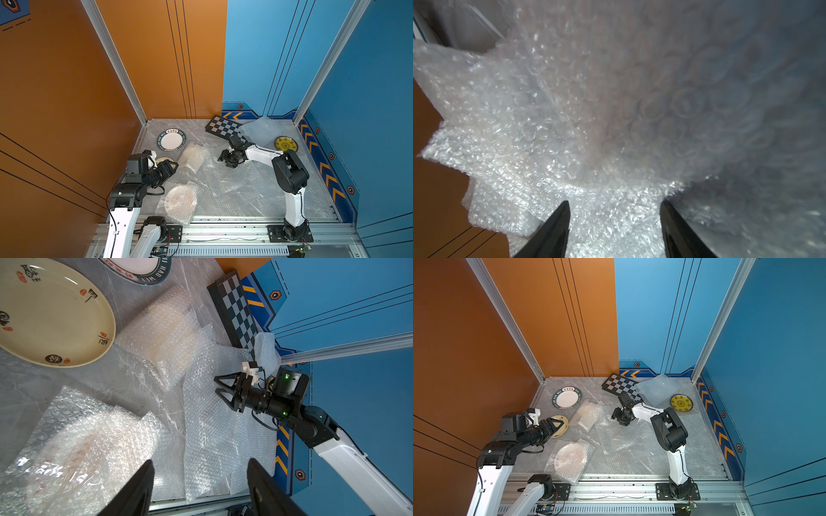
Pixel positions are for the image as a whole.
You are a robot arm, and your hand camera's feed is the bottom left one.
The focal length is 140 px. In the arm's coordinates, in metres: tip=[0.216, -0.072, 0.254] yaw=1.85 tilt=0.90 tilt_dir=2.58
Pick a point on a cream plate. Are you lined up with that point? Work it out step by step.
Cream plate: at (51, 313)
Where the gripper would land if it went straight down: (116, 424)
Error right in the picture ≈ -0.090 m
Error up in the picture ≈ 0.163 m
Picture right, in the arm's axes = (cos(yaw), sin(yaw)) = (cos(1.85), sin(1.85)) = (-0.276, 0.961)
Picture up, in the arm's axes = (-sin(yaw), cos(yaw)) = (-0.961, -0.276)
Move = error right × picture right + error up × picture up = -0.090 × (-0.276, 0.961) + 0.163 × (-0.961, -0.276) = (-0.132, -0.131) m
Goal = tip + move = (0.216, -0.072) + (-0.132, -0.131) = (0.084, -0.203) m
Length of the move = √((-0.132)² + (-0.131)²) = 0.186 m
Lined up (within 0.02 m)? 0.186 ≥ 0.02, so no
